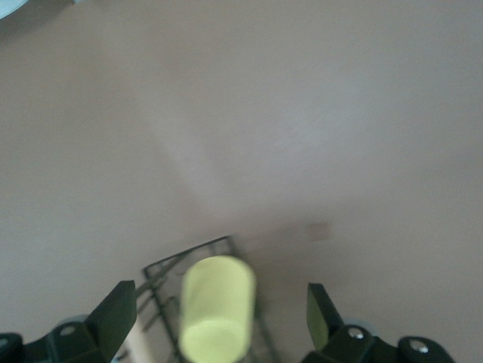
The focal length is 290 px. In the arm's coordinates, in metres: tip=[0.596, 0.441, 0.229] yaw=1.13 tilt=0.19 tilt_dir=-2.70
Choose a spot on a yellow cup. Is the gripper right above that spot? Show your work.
Yellow cup: at (218, 305)
Where the gripper would land: (259, 228)
Offset right in the picture ≈ -0.027 m
Offset up in the picture ≈ -0.049 m
Picture right, in the arm's axes = (cos(yaw), sin(yaw)) = (cos(1.13), sin(1.13)) = (0.427, 0.904)
Picture up, in the arm's axes = (-sin(yaw), cos(yaw)) = (-0.904, 0.427)
Move = offset right × picture right + offset up × picture up = -0.027 × (0.427, 0.904) + (-0.049) × (-0.904, 0.427) = (0.033, -0.045) m
Goal = tip + move = (0.596, 0.441) + (0.033, -0.045) = (0.629, 0.396) m
Distance to move = √(0.033² + (-0.045)²) = 0.056 m
Lined up (within 0.02 m)? 0.056 ≥ 0.02, so no
